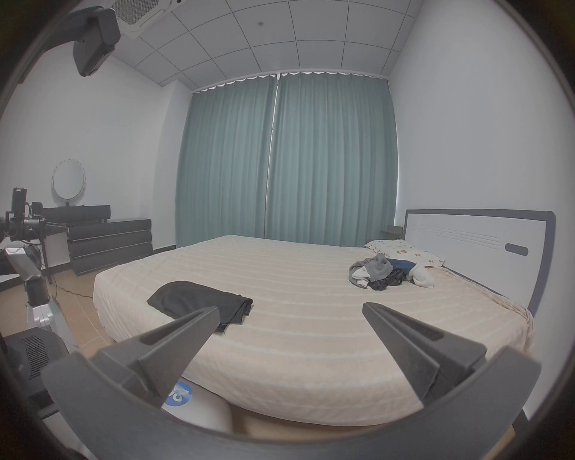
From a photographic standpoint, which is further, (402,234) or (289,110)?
(289,110)

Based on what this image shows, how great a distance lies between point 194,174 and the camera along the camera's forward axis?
2.15 m

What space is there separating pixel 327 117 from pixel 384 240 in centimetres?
169.8

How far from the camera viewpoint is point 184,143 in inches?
83.97

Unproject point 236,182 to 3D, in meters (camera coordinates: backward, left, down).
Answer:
(-2.060, 0.714, -0.665)

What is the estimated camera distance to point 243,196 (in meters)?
2.06

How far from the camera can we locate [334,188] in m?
1.86

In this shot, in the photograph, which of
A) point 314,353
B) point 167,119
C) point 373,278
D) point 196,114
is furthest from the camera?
point 196,114

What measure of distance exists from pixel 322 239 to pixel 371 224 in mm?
677

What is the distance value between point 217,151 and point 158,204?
3.967 feet

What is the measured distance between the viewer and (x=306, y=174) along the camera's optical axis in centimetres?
189.8

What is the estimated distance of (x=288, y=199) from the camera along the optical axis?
77.73 inches

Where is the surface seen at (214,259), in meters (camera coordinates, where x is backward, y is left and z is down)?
(-0.902, 0.448, 0.181)

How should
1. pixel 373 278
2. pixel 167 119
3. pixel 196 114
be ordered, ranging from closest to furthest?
pixel 373 278
pixel 167 119
pixel 196 114

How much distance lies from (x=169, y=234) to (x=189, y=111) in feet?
7.27

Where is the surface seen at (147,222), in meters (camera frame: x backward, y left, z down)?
(-1.779, 2.027, -0.115)

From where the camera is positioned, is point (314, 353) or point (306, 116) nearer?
point (314, 353)

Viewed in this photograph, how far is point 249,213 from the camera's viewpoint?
2076mm

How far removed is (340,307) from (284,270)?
39.8 centimetres

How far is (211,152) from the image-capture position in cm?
207.3

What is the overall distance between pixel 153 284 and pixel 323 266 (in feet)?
2.98

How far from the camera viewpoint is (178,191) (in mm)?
2230

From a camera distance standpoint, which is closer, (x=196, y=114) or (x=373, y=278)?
(x=373, y=278)
